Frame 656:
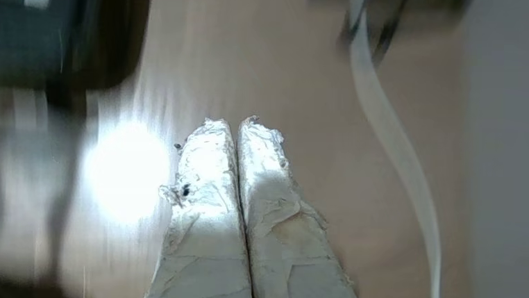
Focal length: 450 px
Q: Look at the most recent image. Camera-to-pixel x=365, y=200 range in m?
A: 0.643 metres.
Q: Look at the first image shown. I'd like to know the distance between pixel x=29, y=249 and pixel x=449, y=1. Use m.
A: 0.686 metres.
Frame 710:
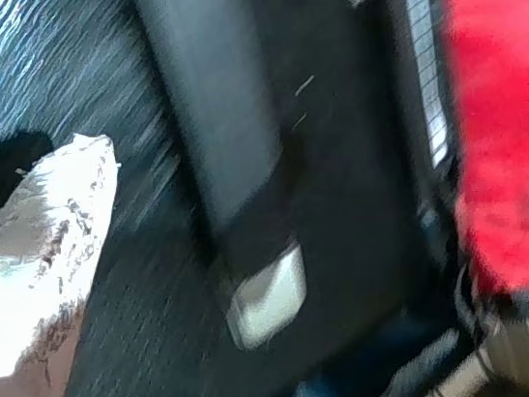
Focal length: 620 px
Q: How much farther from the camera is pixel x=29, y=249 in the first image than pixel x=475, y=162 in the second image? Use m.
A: 0.322 metres.
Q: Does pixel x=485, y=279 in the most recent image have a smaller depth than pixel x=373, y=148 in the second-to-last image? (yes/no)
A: Yes.
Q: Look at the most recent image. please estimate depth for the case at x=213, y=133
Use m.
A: 0.199 metres.
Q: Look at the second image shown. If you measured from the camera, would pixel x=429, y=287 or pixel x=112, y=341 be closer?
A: Pixel x=112, y=341.
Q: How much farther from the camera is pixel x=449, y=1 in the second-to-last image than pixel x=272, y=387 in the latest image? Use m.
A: 0.444 metres.
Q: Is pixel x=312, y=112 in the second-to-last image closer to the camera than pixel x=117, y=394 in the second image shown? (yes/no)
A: No.
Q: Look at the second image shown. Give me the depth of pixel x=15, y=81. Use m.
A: 0.168 metres.
